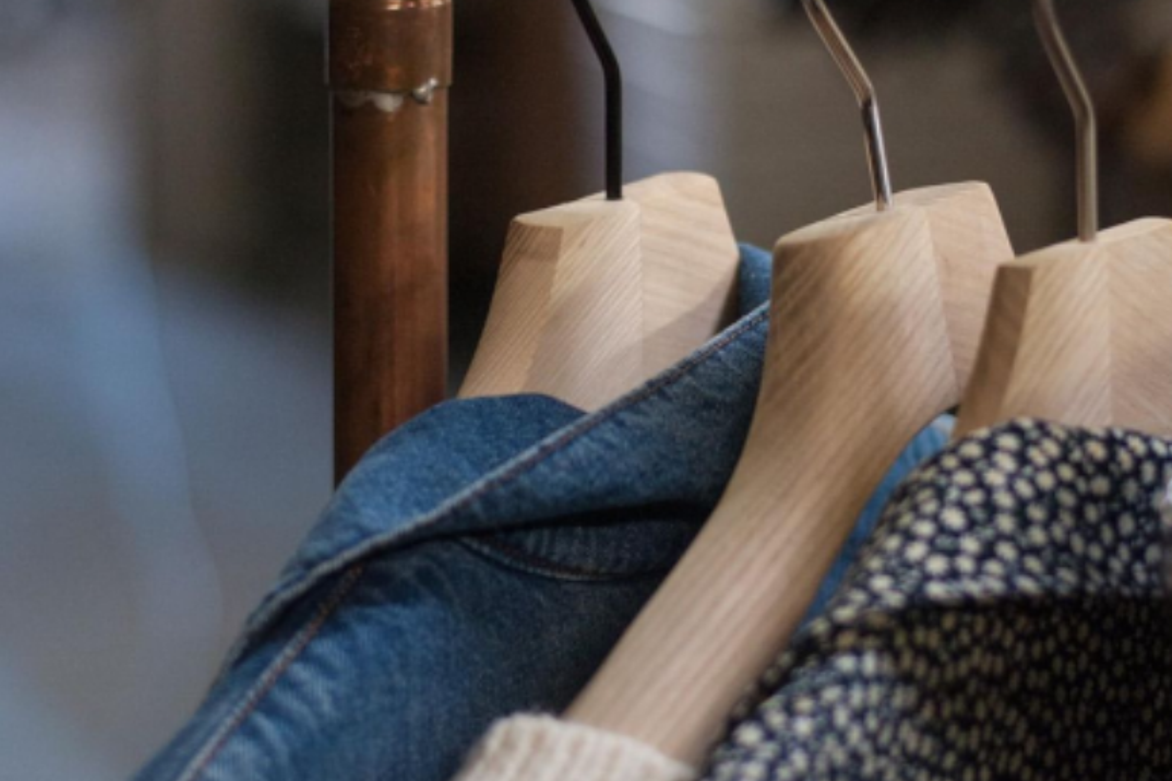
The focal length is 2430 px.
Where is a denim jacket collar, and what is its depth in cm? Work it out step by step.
Position in the image: (543, 456)
Opposite edges: (249, 616), (758, 376)
Size in pixels = √((758 - 249)² + (616 - 376)²) = 563 px
Real size ≈ 12.4 cm
Depth = focal length · real size / size in pixels = 2430 · 12.4 / 563 = 53.5 cm
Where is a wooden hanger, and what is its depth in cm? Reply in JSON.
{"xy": [812, 424], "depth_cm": 51.6}
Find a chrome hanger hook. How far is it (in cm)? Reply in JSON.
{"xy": [1048, 12], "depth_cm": 50.3}
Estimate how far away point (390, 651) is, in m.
0.50
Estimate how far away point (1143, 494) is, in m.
0.47
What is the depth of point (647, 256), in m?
0.61
